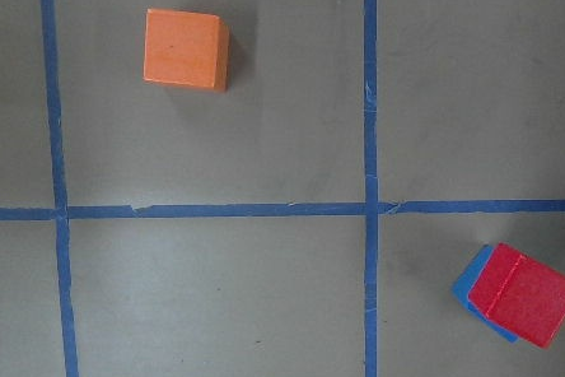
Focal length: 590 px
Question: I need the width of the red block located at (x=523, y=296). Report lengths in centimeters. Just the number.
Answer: 6.4

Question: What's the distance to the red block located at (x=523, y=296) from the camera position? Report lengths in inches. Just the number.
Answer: 15.6

